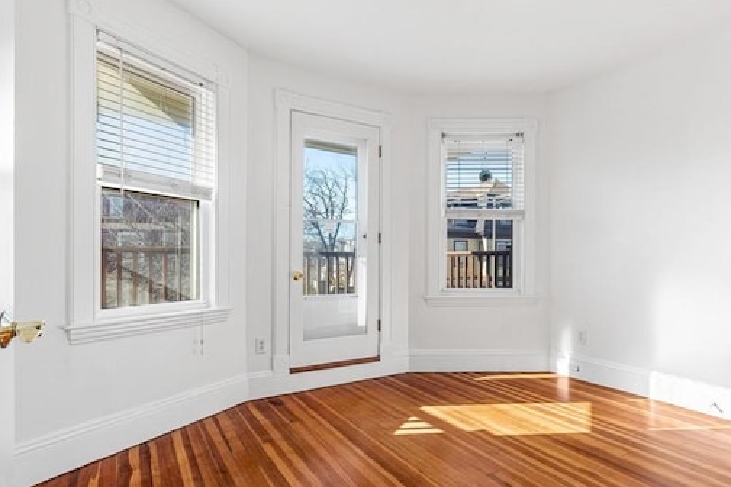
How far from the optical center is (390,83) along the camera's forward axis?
13.0ft

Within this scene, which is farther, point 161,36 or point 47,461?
point 161,36

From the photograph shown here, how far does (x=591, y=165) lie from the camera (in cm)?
377

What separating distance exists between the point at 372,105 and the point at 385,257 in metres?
1.31

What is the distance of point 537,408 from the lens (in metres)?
3.05

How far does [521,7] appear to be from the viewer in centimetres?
274

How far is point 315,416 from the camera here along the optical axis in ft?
9.76

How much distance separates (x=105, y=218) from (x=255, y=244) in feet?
3.55

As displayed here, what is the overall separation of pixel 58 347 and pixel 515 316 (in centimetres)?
338

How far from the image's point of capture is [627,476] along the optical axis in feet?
6.71

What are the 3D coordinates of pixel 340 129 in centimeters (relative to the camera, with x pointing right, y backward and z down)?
(-20, -386, -93)

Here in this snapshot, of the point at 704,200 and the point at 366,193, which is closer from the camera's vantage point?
the point at 704,200

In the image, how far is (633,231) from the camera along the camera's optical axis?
3438 millimetres

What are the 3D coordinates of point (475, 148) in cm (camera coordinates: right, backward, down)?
(102, -425, -87)

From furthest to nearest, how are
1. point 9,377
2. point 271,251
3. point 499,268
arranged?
1. point 499,268
2. point 271,251
3. point 9,377

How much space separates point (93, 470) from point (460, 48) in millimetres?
3313

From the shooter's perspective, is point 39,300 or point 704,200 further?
point 704,200

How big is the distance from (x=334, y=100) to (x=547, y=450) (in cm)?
296

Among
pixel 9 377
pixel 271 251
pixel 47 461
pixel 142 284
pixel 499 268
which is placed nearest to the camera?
pixel 9 377

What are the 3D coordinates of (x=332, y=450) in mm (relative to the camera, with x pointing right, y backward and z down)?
(-170, -2441, 1106)

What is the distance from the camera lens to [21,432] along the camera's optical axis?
2.11 meters

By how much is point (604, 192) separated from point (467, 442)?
2363mm

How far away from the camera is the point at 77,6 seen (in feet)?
7.73
